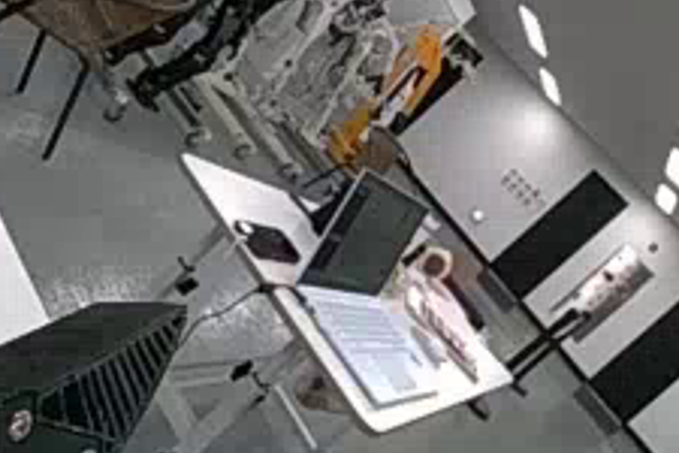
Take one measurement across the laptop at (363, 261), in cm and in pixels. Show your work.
Real size: about 35.6 cm
Edges: (359, 176), (370, 397)
Apparent size = sqrt((370 - 359)^2 + (397 - 176)^2) = 221 px
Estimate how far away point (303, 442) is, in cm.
206.1
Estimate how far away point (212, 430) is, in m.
1.115
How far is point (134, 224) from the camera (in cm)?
241.9
